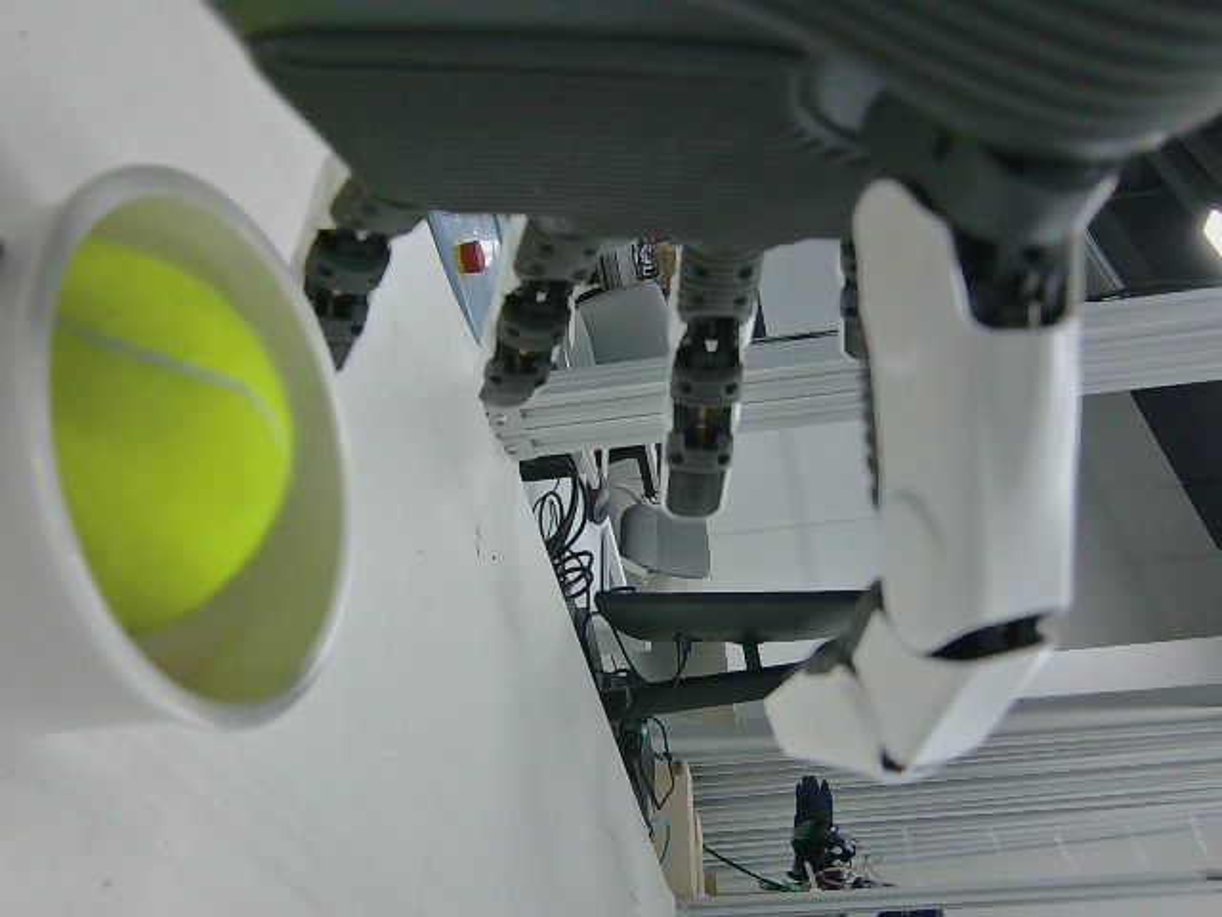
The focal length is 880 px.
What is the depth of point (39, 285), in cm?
11.4
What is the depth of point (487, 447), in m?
0.655
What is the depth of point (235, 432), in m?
0.166
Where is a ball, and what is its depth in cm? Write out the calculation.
Position in the image: (172, 421)
Edge pixels: (125, 244), (212, 595)
Span in the image = sqrt((212 - 125)^2 + (595 - 244)^2) = 362 px
True span ≈ 6.4 cm
Depth = focal length * true span / span in the image = 880 * 6.4 / 362 = 15.6 cm
